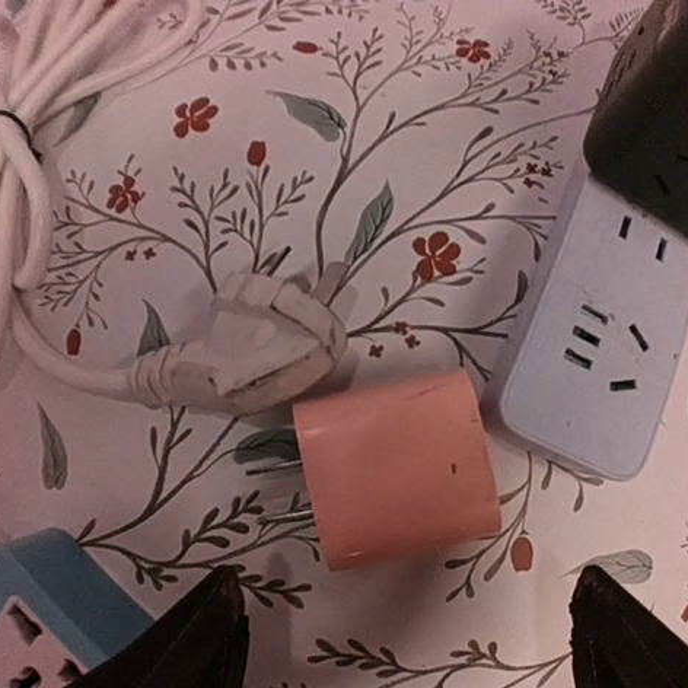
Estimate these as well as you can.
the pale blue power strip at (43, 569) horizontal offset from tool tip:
0.094 m left
